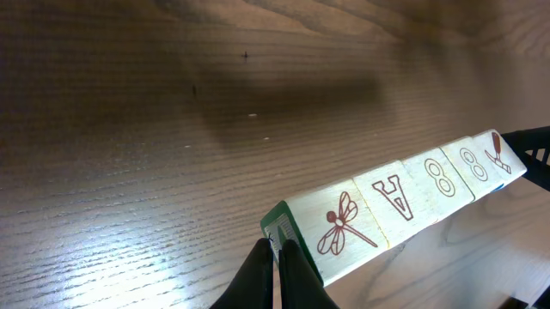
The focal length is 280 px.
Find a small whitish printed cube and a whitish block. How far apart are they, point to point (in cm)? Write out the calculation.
Small whitish printed cube: at (430, 168), depth ≈ 12.6 cm
Whitish block: at (510, 168), depth ≈ 14.6 cm
Gap in the image plane ≈ 5.4 cm
Depth gap = 14.6 - 12.6 = 2.0 cm
Distance = √(gap in the image plane² + depth gap²) = √(5.4² + 2.0²) = 5.8 cm
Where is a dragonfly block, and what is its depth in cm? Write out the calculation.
Location: (323, 218)
Edges: (301, 194), (345, 273)
Apparent span = √((345 - 301)² + (273 - 194)²) = 90 px
True span ≈ 3.0 cm
Distance = focal length × true span / apparent span = 280 × 3.0 / 90 = 9.3 cm
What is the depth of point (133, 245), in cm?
14.3
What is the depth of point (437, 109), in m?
0.288
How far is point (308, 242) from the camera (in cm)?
9.1
